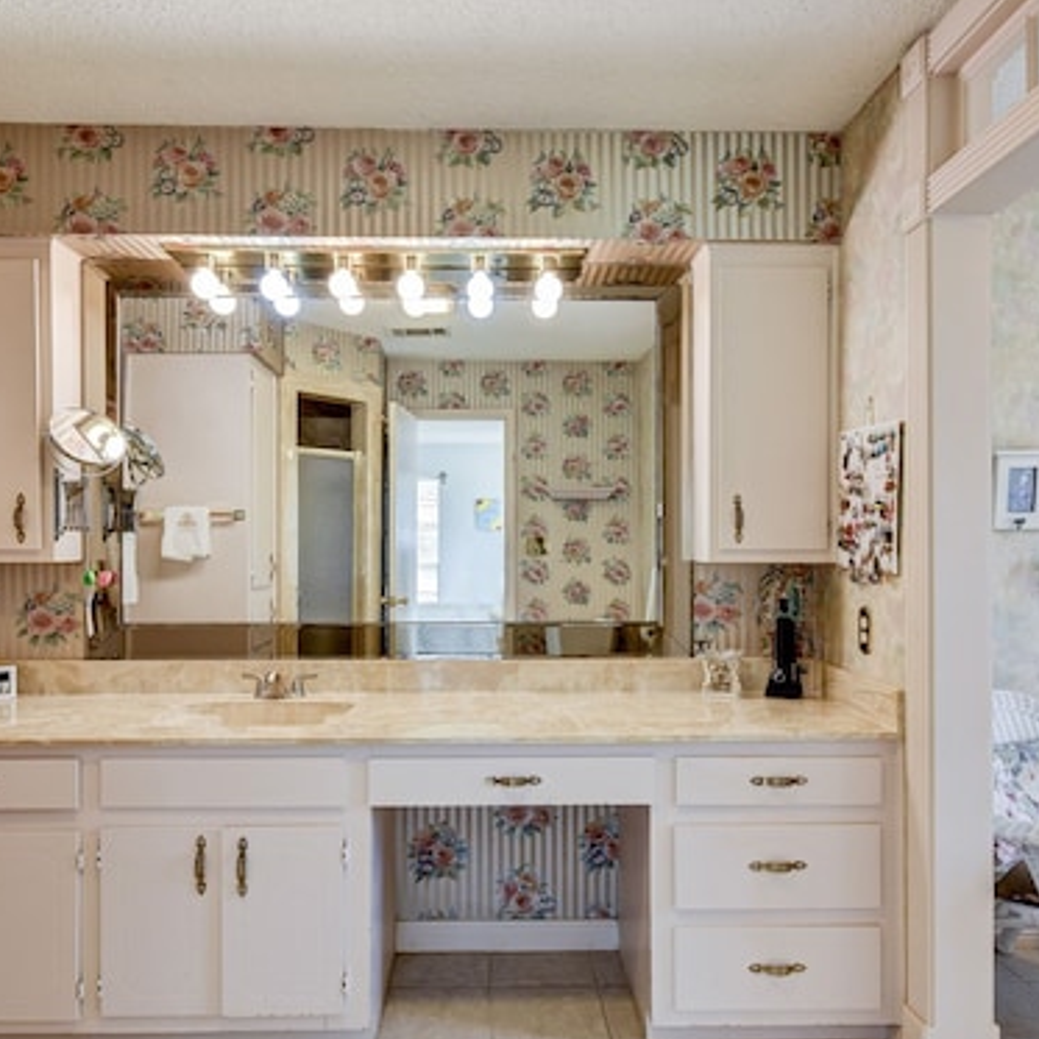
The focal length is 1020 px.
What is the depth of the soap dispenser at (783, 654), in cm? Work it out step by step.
Edge pixels: (784, 597), (784, 699)
True size: about 30.0 cm
Size in the image = 699 - 597 = 102 px
Distance from the camera = focal length * true size / size in the image = 1020 * 30.0 / 102 = 300.0 cm
